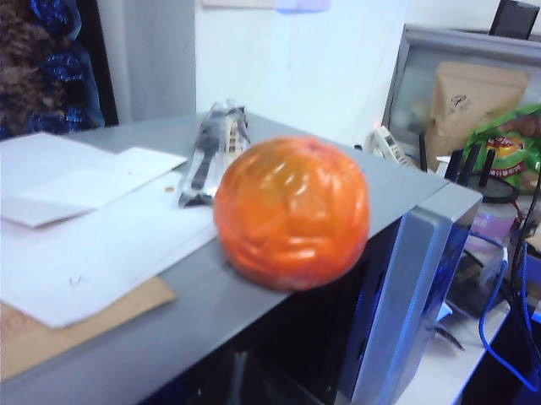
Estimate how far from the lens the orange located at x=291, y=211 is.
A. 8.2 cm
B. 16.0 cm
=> B
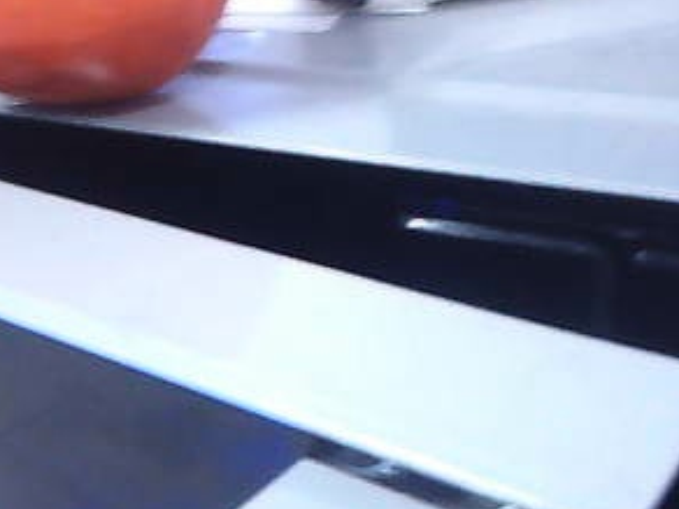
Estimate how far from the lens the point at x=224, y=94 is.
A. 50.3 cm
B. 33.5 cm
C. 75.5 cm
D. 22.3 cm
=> D
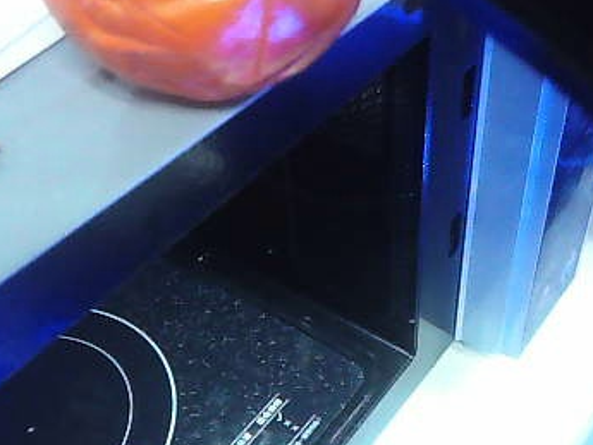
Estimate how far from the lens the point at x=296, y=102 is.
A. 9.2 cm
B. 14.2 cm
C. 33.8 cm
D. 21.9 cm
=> D
